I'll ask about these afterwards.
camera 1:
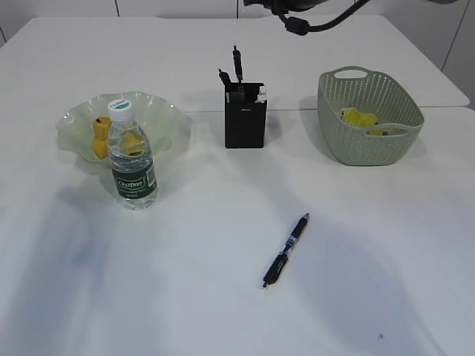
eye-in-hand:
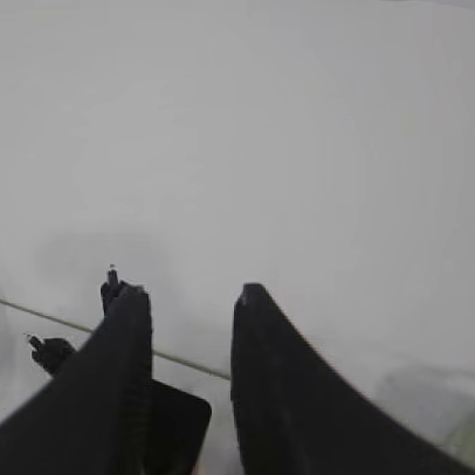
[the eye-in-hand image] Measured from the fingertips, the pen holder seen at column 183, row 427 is 17.6 centimeters away.
